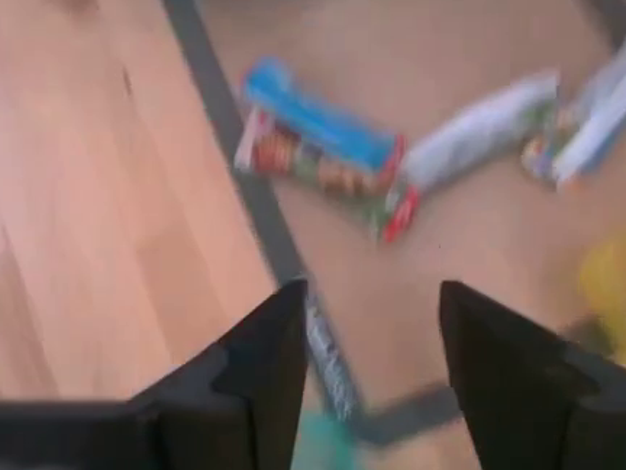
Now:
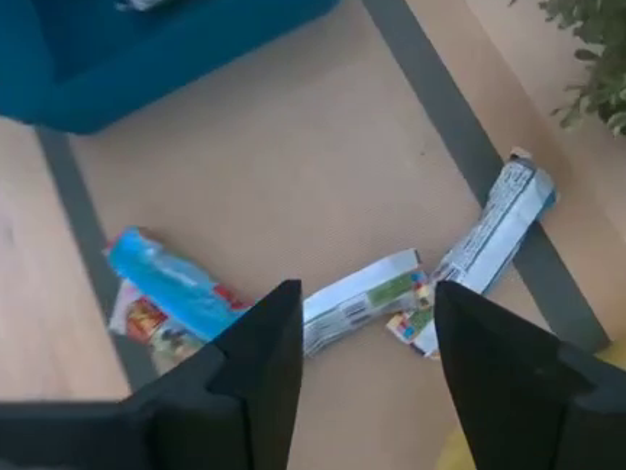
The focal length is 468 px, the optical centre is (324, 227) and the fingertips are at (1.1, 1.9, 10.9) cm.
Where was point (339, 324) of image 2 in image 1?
[478, 146]
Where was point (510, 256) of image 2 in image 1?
out of view
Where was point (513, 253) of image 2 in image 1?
out of view
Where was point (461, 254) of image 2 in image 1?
[599, 85]
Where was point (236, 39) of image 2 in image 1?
out of view
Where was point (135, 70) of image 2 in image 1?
out of view
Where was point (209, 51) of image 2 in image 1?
out of view
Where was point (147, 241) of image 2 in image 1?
[279, 77]
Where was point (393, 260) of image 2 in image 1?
[534, 84]
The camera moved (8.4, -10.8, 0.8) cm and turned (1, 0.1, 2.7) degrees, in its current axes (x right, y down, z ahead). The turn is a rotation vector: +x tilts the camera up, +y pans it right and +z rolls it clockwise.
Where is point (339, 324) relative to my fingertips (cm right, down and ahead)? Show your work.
In image 1: (478, 146)
Lens distortion: small
With the camera's turn undone = (478, 146) rotated by (-1, -0.1, -2.7) degrees = (473, 147)
Disparity in y = 147 - 324 = -177 px
Pixels from centre = 147 - 227 = -80 px
Depth = (focal length * move down - pixels from centre * move ahead) / disparity = (468 * (-10.8) - (-80) * 0.8) / (-177) = (-5054.4 - (-64)) / (-177) = -4990.4 / (-177) = 28.2 cm
Right of the camera = (x - centre x) * depth / focal length = (339 - 324) * 28.2 / 468 = 0.9 cm
Down from the camera = (y - centre y) * depth / focal length = (324 - 227) * 28.2 / 468 = 5.8 cm
From the fingertips = (right, down, depth) - fingertips = (0.9, 5.8, 28.2) - (1.1, 1.9, 10.9) = (-0.2, 3.9, 17.3) cm
If I closed now, would that point be between the fingertips? no
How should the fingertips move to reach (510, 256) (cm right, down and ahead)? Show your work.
In image 1: out of view, so can't triangulate
Estimated depth ≈ 27.1 cm
Right of the camera = (x - centre x) * depth / focal length = (510 - 324) * 27.1 / 468 = 10.8 cm
Down from the camera = (y - centre y) * depth / focal length = (256 - 227) * 27.1 / 468 = 1.7 cm
From the fingertips = (right, down, depth) - fingertips = (10.8, 1.7, 27.1) - (1.1, 1.9, 10.9) = (9.7, -0.2, 16.2) cm
If I closed now, would that point be between the fingertips? no
